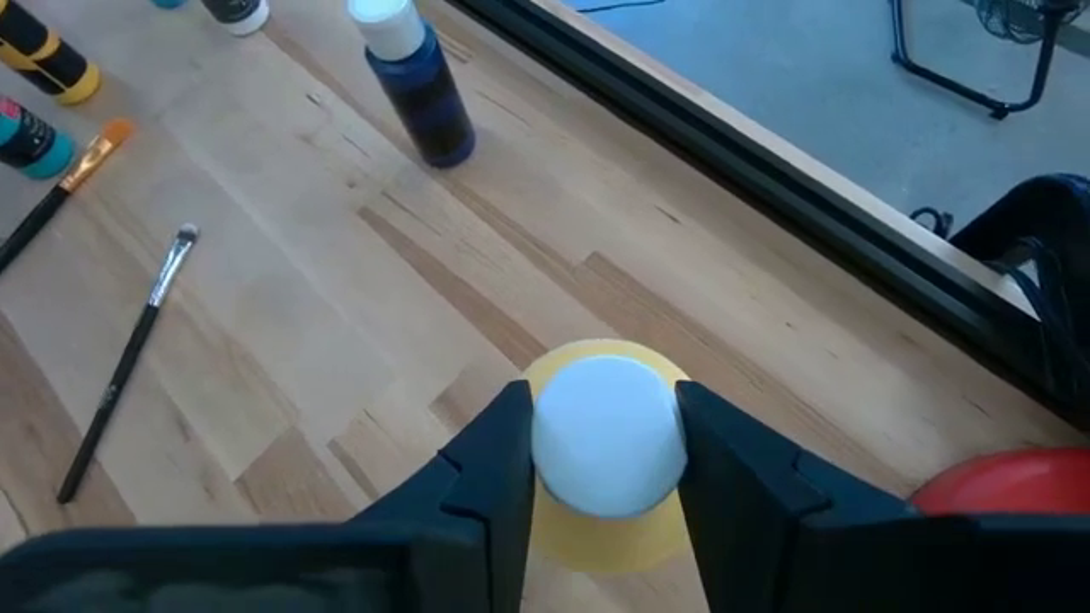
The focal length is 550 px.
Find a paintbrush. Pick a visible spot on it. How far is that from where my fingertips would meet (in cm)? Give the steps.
Where the fingertips would meet: pixel (609, 401), depth ~ 10.9 cm
Paintbrush: pixel (188, 235), depth ~ 32.0 cm
Ahead = object depth - fingertip depth = 32.0 - 10.9 = 21.1 cm
Right of the fingertips ~ -22.7 cm
Down from the fingertips ~ -6.1 cm
Total distance = sqrt(ahead**2 + right**2 + down**2) = sqrt(21.1**2 + (-22.7)**2 + (-6.1)**2) = 31.6 cm
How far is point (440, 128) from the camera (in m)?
0.288
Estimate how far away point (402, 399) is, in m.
0.274
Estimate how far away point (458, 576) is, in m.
0.049
